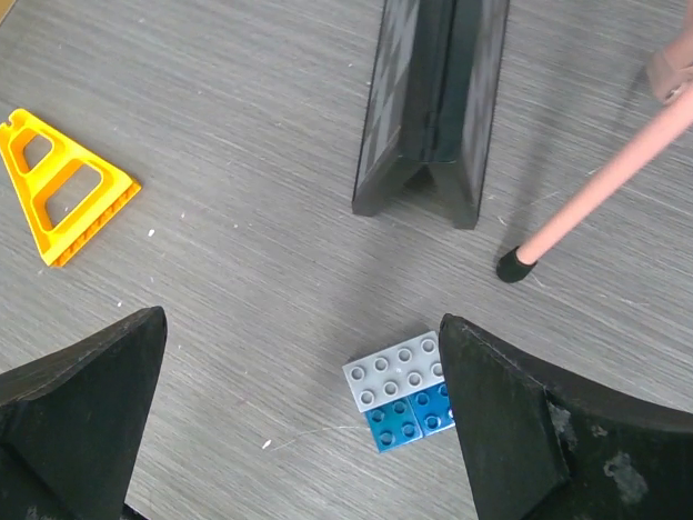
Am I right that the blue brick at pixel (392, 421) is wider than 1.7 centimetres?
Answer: yes
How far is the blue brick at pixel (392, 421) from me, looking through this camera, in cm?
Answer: 31.8 centimetres
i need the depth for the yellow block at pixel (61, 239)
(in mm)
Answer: 379 millimetres
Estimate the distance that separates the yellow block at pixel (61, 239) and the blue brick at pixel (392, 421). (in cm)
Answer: 28.7 centimetres
